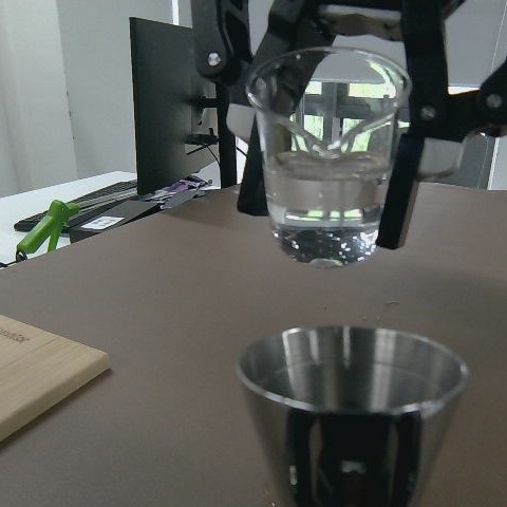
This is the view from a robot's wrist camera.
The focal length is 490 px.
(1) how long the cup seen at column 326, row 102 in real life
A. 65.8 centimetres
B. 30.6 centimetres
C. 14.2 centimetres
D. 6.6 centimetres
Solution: D. 6.6 centimetres
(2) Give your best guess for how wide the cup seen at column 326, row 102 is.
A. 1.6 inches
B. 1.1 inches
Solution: A. 1.6 inches
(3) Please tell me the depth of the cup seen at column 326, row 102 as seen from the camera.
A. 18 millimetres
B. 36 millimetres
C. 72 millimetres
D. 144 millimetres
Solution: D. 144 millimetres
